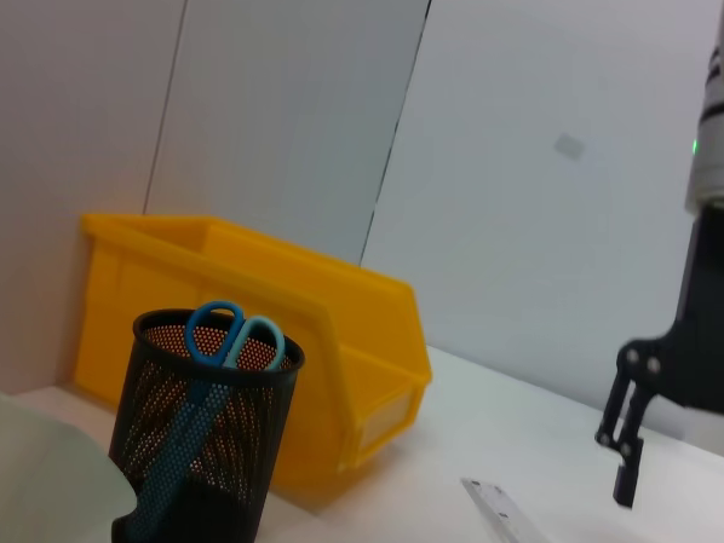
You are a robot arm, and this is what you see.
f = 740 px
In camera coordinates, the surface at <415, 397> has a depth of 520 mm.
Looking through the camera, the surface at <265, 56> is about 598 mm away.
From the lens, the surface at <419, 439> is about 583 mm away.
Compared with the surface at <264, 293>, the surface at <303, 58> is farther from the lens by 222 mm.
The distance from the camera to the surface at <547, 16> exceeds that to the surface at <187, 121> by 260 mm.
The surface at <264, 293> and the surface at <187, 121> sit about 180 mm from each other.
